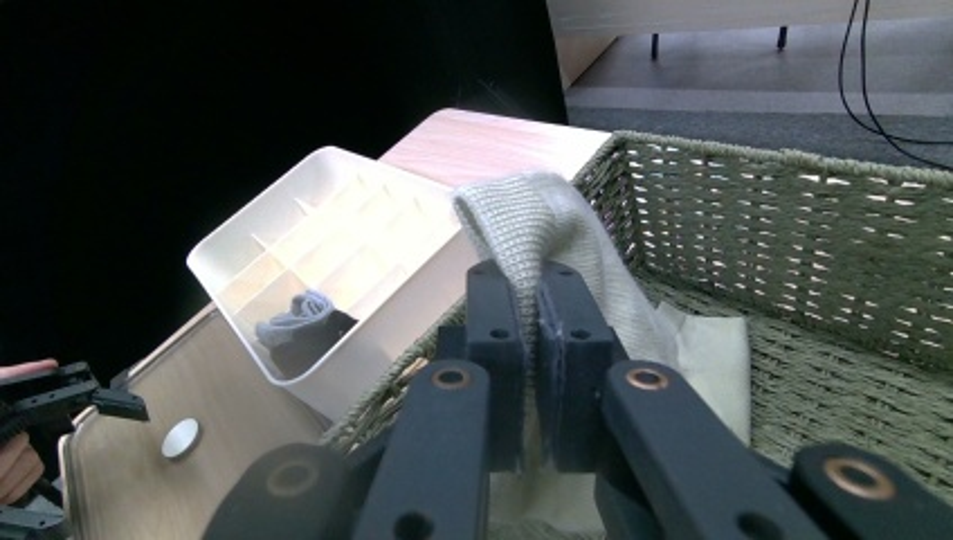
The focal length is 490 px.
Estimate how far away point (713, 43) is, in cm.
174.9
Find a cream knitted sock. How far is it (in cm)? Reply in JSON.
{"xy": [560, 241], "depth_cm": 13.3}
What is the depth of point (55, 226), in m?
1.072
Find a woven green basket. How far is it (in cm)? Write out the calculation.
Pixel: (832, 212)
Opposite edges: (753, 433), (787, 151)
Apparent size = √((787 - 753)² + (433 - 151)²) = 284 px
Actual size ≈ 14.8 cm
Depth = focal length · actual size / apparent size = 490 · 14.8 / 284 = 25.5 cm
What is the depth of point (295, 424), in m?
0.392
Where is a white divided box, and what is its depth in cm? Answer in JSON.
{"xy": [324, 255], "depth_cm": 48.5}
